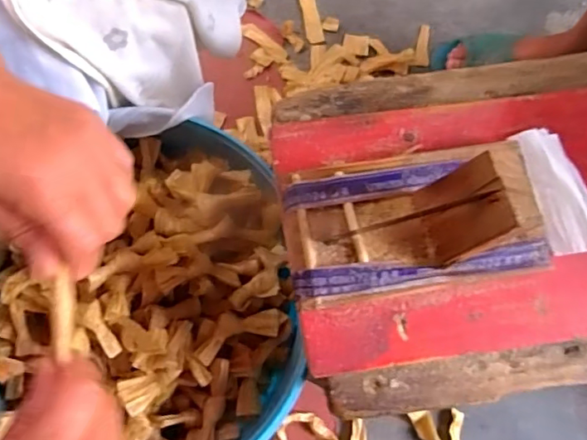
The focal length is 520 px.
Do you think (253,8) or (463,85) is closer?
(463,85)

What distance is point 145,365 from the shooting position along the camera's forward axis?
40.4 centimetres

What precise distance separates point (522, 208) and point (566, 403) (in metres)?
0.656

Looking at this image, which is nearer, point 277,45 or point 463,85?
point 463,85

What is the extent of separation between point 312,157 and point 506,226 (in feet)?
0.431

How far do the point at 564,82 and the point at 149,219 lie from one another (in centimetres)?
34.4

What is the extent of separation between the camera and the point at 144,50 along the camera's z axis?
0.395 metres

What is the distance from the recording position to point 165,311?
0.428 metres

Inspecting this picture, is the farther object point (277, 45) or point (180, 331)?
point (277, 45)

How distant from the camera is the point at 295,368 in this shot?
17.23 inches

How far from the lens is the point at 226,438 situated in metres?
0.429

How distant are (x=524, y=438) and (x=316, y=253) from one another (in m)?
0.626

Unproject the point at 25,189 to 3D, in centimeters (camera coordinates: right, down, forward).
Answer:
(-13.1, -1.5, 23.8)

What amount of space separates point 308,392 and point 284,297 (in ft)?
1.125

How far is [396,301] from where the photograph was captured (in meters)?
0.352

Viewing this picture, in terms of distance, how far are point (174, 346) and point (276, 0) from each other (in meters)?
0.663

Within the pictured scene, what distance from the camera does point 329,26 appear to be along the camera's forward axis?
2.889 feet

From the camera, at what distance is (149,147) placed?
47.1cm

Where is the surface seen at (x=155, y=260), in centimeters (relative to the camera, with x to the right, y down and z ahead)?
(-11.1, 3.1, 40.5)

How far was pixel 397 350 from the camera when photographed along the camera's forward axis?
0.349 m

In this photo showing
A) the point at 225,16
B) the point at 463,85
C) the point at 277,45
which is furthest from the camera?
the point at 277,45

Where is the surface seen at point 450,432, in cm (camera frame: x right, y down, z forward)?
(20.6, 28.8, 77.3)

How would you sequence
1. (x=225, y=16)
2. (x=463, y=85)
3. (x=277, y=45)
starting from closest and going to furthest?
(x=463, y=85) → (x=225, y=16) → (x=277, y=45)
